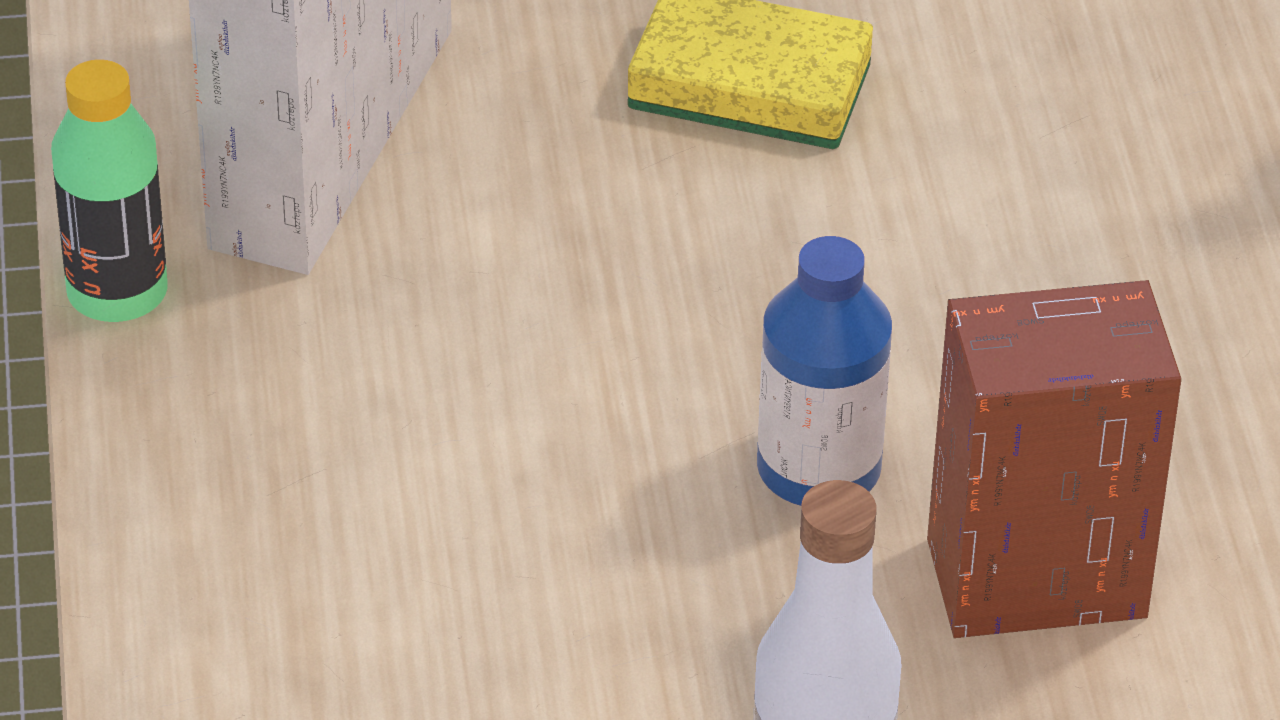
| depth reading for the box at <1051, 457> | 6 feet |
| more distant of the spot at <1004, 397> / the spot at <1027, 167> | the spot at <1027, 167> |
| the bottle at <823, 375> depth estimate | 7 feet |
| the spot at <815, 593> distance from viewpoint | 6 feet |
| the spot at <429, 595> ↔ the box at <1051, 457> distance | 1 foot |
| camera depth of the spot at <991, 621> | 7 feet |
